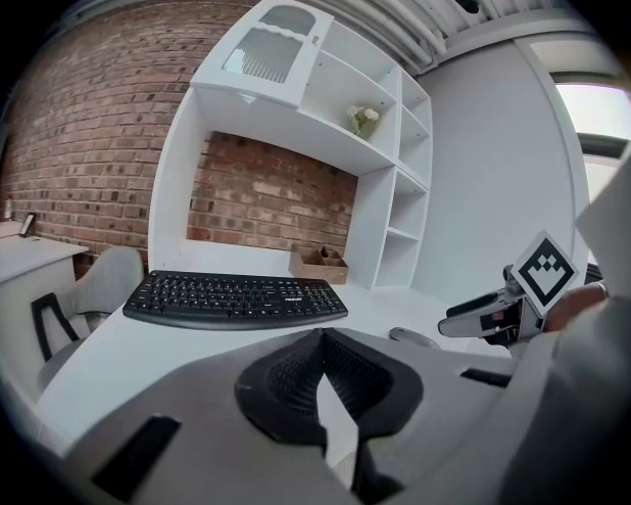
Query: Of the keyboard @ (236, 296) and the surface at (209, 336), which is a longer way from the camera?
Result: The keyboard @ (236, 296)
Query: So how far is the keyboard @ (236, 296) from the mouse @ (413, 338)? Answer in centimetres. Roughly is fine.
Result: 35 cm
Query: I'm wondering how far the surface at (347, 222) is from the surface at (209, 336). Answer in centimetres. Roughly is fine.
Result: 78 cm
